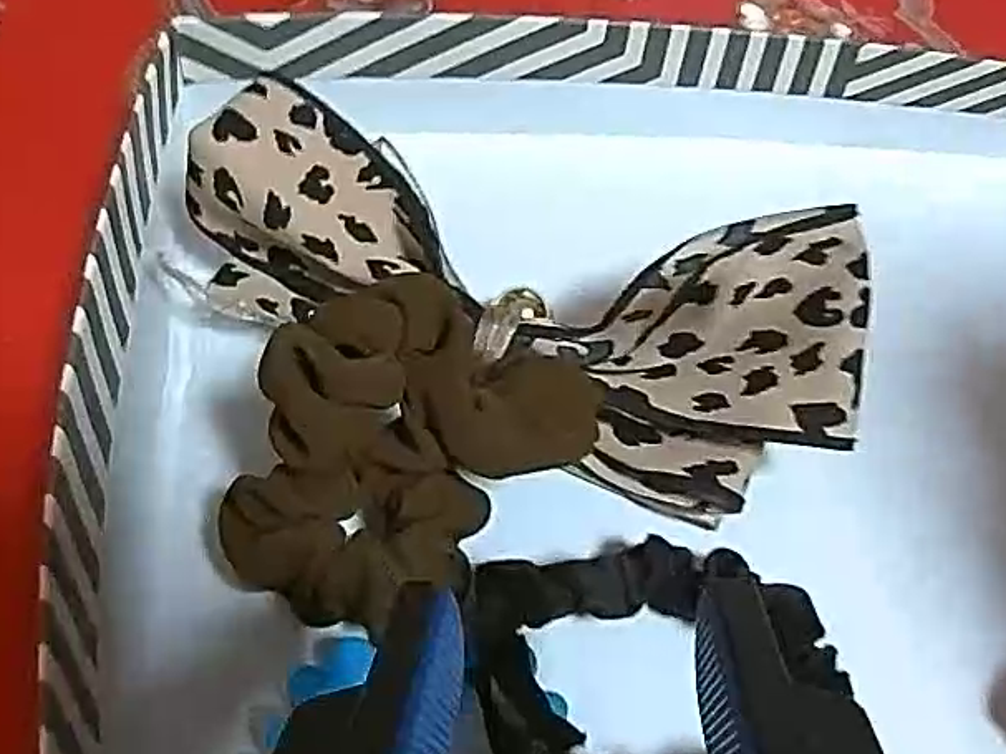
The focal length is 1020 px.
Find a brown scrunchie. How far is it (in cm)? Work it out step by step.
Location: (393, 347)
Edge pixels: (292, 608), (475, 325)
Apparent size = sqrt((475 - 292)**2 + (608 - 325)**2) = 337 px
Actual size ~ 6.1 cm
Depth = focal length * actual size / apparent size = 1020 * 6.1 / 337 = 18.5 cm
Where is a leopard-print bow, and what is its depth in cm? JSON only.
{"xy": [733, 347], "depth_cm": 19.6}
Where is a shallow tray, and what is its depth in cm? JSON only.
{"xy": [567, 151], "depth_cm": 26.4}
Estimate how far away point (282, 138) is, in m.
0.193
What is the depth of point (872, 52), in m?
0.267
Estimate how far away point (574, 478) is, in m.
0.202
